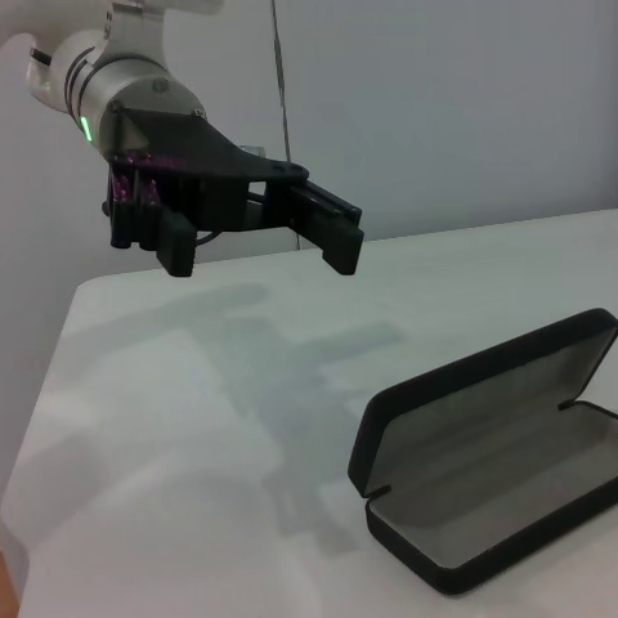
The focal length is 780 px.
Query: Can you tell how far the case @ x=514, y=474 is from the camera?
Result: 433 millimetres
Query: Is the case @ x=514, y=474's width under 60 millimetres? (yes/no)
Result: no
